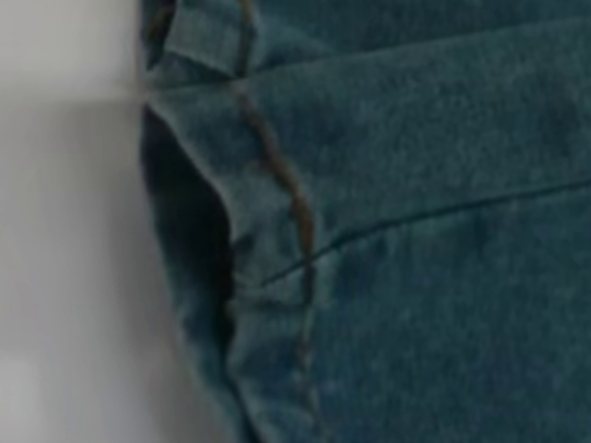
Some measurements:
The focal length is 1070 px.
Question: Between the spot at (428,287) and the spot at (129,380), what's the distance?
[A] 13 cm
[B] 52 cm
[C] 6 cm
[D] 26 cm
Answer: C

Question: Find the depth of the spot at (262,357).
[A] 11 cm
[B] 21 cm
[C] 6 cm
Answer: B

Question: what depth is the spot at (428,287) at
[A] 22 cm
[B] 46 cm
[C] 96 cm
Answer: A

